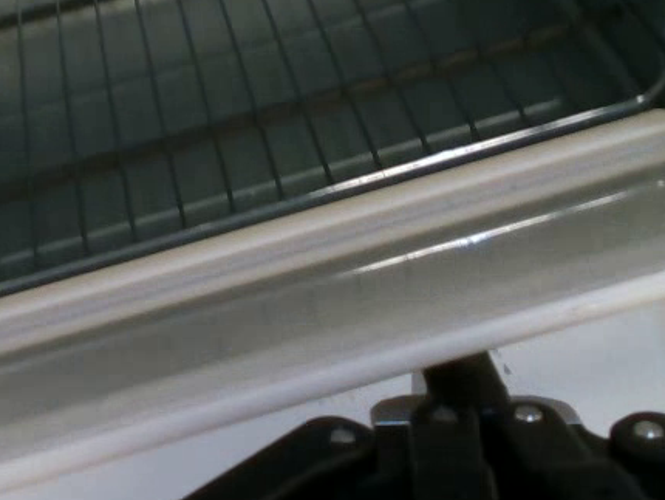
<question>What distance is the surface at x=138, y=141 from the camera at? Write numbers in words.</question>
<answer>four hundred sixty-one millimetres</answer>
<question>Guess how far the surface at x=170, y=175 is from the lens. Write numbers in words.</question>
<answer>four hundred forty-four millimetres</answer>
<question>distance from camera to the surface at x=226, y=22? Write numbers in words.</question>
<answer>five hundred six millimetres</answer>
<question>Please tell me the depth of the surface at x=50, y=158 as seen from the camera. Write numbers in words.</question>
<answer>four hundred sixty millimetres</answer>
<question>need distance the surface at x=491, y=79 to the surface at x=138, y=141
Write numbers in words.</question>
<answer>one hundred seventy-four millimetres</answer>
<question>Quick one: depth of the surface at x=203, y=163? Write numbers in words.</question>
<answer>four hundred forty-seven millimetres</answer>
